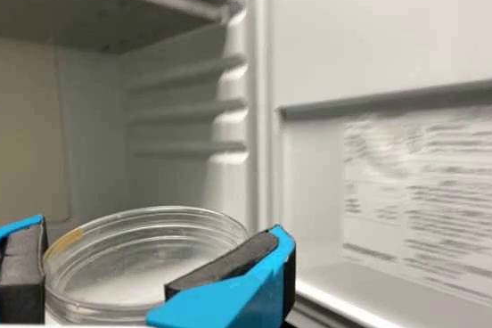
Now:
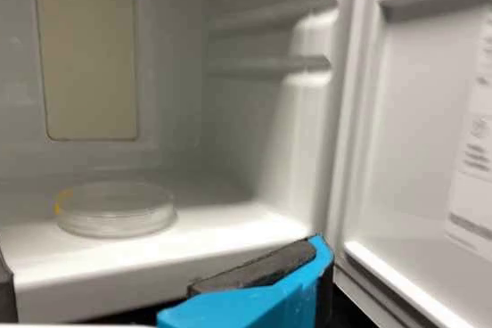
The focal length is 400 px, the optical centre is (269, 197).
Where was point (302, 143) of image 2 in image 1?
[231, 205]
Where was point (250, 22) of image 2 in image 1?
[173, 114]
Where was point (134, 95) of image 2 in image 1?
[65, 179]
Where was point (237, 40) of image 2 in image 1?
[161, 127]
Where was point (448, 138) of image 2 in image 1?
[335, 195]
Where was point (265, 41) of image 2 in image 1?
[188, 129]
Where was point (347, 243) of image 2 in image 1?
hidden
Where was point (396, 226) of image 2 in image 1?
[311, 257]
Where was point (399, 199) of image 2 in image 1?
[310, 238]
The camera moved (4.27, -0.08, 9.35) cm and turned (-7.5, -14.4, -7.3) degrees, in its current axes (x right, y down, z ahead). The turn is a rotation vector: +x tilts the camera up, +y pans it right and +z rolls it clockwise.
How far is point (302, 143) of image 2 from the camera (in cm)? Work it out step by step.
Same point in image 1: (231, 205)
Lens distortion: small
With the camera's turn undone = (231, 205) rotated by (7.5, 14.4, 7.3) degrees = (335, 154)
Parallax in x = 335 - 302 = 33 px
Pixels from centre = 335 - 269 = 66 px
Depth = (focal length × move right - pixels from centre × move ahead) / parallax = (400 × 4.27 - 66 × 9.35) / 33 = (1708 - 617.1) / 33 = 1090.9 / 33 = 33.1 cm
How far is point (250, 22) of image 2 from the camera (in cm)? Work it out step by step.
Same point in image 1: (173, 114)
Lens distortion: small
With the camera's turn undone = (173, 114) rotated by (7.5, 14.4, 7.3) degrees = (288, 55)
Parallax in x = 288 - 250 = 38 px
Pixels from centre = 288 - 269 = 19 px
Depth = (focal length × move right - pixels from centre × move ahead) / parallax = (400 × 4.27 - 19 × 9.35) / 38 = (1708 - 177.65) / 38 = 1530.35 / 38 = 40.3 cm
